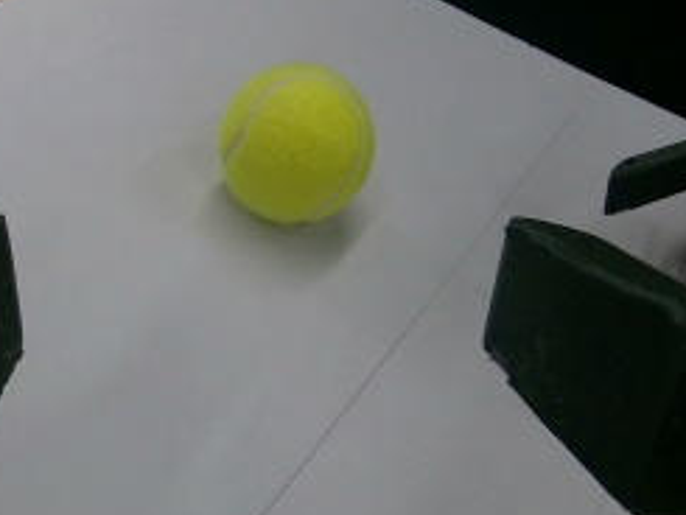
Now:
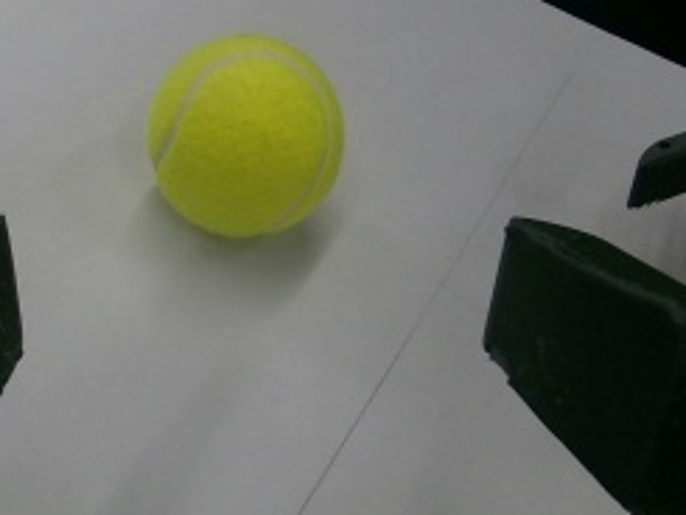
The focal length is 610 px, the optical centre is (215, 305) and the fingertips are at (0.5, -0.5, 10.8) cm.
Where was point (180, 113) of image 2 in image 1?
[248, 119]
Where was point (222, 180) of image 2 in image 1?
[278, 171]
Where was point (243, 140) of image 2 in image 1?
[296, 140]
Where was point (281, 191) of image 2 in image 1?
[324, 182]
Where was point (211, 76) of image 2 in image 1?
[273, 92]
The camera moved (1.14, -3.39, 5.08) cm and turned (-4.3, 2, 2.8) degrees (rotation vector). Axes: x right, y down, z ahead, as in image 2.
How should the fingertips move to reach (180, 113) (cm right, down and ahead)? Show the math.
In image 1: (248, 119)
Lens distortion: small
Without the rotation = (248, 119) rotated by (4.3, -2, -2.8) degrees = (217, 67)
Parallax in y = 67 - 113 = -46 px
Pixels from centre = 67 - 305 = -238 px
Depth = (focal length * move down - pixels from centre * move ahead) / parallax = (610 * (-3.39) - (-238) * 5.08) / (-46) = (-2067.9 - (-1209.04)) / (-46) = -858.86 / (-46) = 18.7 cm
Right of the camera = (x - centre x) * depth / focal length = (180 - 215) * 18.7 / 610 = -1.1 cm
Down from the camera = (y - centre y) * depth / focal length = (113 - 305) * 18.7 / 610 = -5.9 cm
From the fingertips = (right, down, depth) - fingertips = (-1.1, -5.9, 18.7) - (0.5, -0.5, 10.8) = (-1.6, -5.4, 7.9) cm
Between the fingers? no
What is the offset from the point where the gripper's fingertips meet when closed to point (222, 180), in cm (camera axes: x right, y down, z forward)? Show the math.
In image 1: (278, 171)
Lens distortion: small
Without the rotation = (278, 171) rotated by (4.3, -2, -2.8) degrees = (250, 120)
Parallax in y = 120 - 180 = -60 px
Pixels from centre = 120 - 305 = -185 px
Depth = (focal length * move down - pixels from centre * move ahead) / parallax = (610 * (-3.39) - (-185) * 5.08) / (-60) = (-2067.9 - (-939.8)) / (-60) = -1128.1 / (-60) = 18.8 cm
Right of the camera = (x - centre x) * depth / focal length = (222 - 215) * 18.8 / 610 = 0.2 cm
Down from the camera = (y - centre y) * depth / focal length = (180 - 305) * 18.8 / 610 = -3.9 cm
From the fingertips = (right, down, depth) - fingertips = (0.2, -3.9, 18.8) - (0.5, -0.5, 10.8) = (-0.3, -3.4, 8.0) cm
Between the fingers? no
